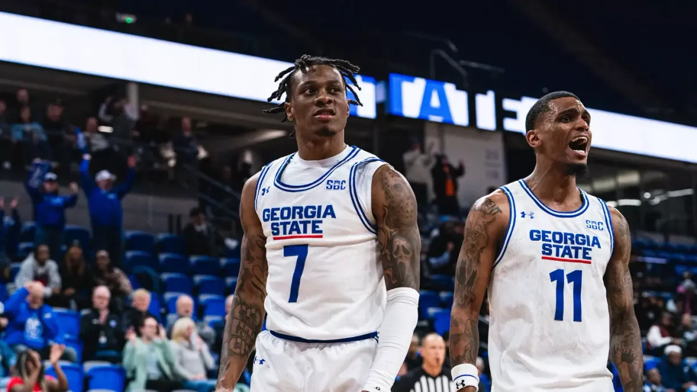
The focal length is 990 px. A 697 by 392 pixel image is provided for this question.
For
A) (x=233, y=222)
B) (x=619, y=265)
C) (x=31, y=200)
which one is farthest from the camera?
(x=233, y=222)

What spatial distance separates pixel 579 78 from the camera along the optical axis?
81.3ft

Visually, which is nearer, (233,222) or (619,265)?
(619,265)

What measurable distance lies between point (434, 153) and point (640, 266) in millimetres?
4611

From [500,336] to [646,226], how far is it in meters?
21.3

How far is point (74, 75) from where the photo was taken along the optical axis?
17.8 m

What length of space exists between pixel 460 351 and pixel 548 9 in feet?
67.7

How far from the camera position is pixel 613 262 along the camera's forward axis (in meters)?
4.48

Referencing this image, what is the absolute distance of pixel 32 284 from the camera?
9953mm

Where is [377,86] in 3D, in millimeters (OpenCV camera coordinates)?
(576, -2144, 19375)

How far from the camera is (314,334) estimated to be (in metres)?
3.78

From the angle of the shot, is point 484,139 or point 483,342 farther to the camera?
point 484,139

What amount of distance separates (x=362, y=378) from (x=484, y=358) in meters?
10.0

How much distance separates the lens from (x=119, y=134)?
45.4 feet

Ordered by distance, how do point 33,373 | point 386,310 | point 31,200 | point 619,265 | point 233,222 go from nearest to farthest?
point 386,310 < point 619,265 < point 33,373 < point 31,200 < point 233,222

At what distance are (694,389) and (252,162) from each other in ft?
34.4

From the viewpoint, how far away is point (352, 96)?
646 inches

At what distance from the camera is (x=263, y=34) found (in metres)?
21.9

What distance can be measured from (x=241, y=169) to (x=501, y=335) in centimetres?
1293

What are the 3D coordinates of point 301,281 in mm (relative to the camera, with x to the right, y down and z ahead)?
(-183, 336, 3859)

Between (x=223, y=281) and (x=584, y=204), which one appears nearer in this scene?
(x=584, y=204)

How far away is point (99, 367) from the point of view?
9453mm

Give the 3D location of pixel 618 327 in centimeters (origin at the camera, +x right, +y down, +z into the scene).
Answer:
(123, 60, 449)
